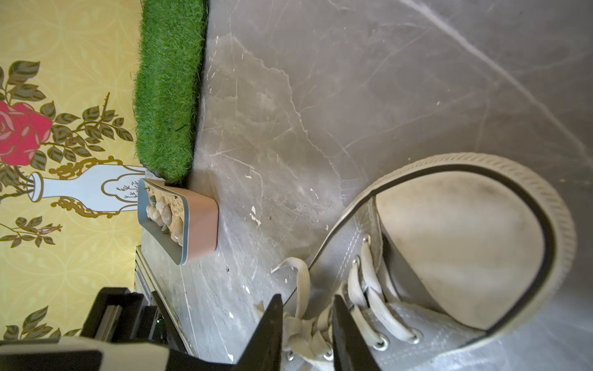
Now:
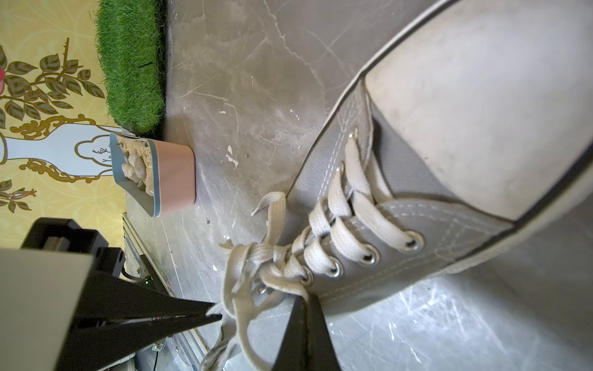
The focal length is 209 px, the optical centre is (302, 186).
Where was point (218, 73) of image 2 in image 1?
[246, 144]
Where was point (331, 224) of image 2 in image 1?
[350, 310]
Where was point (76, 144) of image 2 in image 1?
[103, 183]
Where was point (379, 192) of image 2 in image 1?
[388, 292]
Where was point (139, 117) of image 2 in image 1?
[167, 166]
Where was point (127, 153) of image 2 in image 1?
[153, 197]
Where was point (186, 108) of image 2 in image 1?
[213, 166]
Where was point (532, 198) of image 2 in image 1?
[495, 318]
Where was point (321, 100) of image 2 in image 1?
[337, 187]
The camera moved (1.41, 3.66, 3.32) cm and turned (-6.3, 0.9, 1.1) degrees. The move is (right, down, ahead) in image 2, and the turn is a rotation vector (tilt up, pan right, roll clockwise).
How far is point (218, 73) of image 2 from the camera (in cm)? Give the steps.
Same point in image 1: (246, 144)
Lens distortion: small, but non-square pixels can throw off triangulation
Estimated depth ≈ 22.3 cm
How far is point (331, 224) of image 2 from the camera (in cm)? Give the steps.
Same point in image 1: (350, 310)
Lens distortion: small, but non-square pixels can throw off triangulation
Estimated depth ≈ 9.4 cm
